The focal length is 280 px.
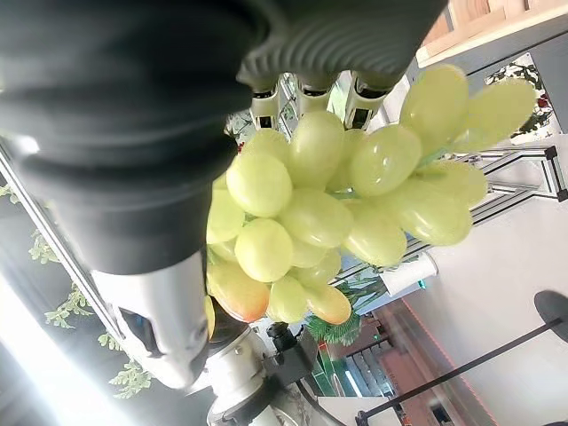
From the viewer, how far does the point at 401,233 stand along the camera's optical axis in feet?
0.380

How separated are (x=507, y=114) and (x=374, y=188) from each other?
0.176 feet

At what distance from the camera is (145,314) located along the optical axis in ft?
0.234

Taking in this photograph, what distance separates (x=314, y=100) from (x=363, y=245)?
0.228ft

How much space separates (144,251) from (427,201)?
0.323 feet

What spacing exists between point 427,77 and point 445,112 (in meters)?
0.016

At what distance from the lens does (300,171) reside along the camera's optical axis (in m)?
0.111

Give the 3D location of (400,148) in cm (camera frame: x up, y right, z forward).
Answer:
(2.7, 4.5, 9.8)

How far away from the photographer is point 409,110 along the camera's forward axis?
11.0 cm

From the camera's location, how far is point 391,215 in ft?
0.368

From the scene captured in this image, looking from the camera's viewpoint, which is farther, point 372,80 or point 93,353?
point 93,353

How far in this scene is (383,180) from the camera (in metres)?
0.104

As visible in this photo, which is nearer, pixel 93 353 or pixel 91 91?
pixel 91 91

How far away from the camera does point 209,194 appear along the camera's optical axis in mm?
67

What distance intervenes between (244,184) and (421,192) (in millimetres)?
67

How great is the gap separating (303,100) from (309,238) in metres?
0.069

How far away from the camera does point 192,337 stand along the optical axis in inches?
3.15

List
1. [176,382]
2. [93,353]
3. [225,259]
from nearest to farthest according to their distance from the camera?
[176,382] → [225,259] → [93,353]

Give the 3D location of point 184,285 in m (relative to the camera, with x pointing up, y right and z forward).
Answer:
(-0.015, -0.022, 0.072)

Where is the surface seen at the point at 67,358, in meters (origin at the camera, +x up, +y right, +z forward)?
(-0.564, -0.877, 1.208)

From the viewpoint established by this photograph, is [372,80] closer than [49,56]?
No

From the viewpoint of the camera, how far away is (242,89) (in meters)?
0.060

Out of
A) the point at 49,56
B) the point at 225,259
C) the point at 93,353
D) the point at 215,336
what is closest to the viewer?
the point at 49,56
